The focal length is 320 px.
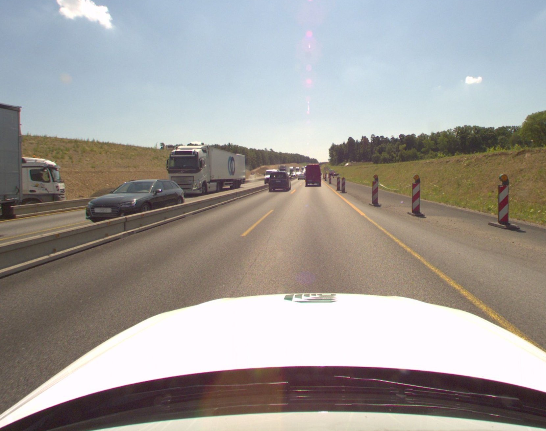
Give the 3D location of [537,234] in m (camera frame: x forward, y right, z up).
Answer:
(7.32, 6.52, -0.48)

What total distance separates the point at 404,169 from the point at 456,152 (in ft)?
34.5

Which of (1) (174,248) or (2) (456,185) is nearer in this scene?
(1) (174,248)

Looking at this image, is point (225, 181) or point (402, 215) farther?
point (225, 181)

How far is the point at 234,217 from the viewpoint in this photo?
12.1 metres

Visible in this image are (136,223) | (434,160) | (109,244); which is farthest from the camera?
(434,160)

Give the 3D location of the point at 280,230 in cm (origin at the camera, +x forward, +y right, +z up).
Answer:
(901, 27, -38)

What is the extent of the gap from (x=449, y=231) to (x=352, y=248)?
3.32 meters

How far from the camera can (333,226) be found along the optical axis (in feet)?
30.8

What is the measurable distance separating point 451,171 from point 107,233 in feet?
86.7

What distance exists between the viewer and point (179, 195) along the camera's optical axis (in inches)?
542

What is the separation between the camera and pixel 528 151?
716 inches

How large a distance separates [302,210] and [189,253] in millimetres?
7478

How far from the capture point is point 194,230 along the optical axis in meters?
9.27

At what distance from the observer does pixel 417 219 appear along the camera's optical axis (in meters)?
10.0

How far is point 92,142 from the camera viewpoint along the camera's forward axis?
83.3 metres

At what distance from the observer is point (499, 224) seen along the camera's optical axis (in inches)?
330

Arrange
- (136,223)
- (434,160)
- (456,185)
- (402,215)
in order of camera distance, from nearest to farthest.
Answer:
(136,223) < (402,215) < (456,185) < (434,160)

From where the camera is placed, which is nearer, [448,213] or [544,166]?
[448,213]

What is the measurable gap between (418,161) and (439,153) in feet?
19.4

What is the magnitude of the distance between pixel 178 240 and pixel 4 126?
20.1ft

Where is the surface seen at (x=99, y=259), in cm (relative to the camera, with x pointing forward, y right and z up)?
(649, -318, -76)

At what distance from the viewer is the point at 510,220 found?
976 cm
